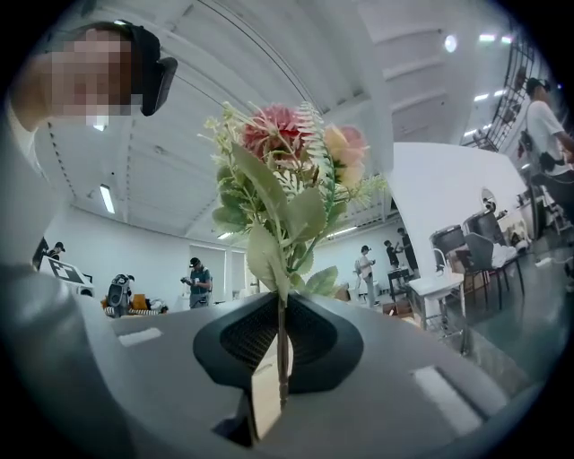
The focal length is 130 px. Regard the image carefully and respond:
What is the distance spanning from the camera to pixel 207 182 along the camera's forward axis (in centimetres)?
228.0

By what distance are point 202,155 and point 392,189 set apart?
331.1 cm

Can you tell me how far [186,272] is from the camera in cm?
377.9

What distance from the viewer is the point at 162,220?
3.18 m

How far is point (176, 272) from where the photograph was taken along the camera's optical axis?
354.8cm

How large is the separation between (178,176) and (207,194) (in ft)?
2.36

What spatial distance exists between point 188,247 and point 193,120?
4.22 m

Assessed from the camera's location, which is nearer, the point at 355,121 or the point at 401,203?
the point at 355,121

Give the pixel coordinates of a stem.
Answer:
(282, 359)

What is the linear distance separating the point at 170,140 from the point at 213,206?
160.0 cm

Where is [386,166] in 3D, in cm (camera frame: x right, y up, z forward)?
(181.1, 106.5, 197.9)

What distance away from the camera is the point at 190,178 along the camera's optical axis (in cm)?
209.9

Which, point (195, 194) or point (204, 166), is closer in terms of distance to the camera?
point (204, 166)

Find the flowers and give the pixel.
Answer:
(287,161)

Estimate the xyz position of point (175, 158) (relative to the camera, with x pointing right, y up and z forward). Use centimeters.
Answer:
(-169.6, 105.0, 163.5)

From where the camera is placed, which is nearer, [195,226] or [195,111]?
[195,111]

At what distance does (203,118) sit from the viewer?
4.093ft

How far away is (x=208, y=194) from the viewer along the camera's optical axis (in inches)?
101.49

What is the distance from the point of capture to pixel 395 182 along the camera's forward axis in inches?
82.05
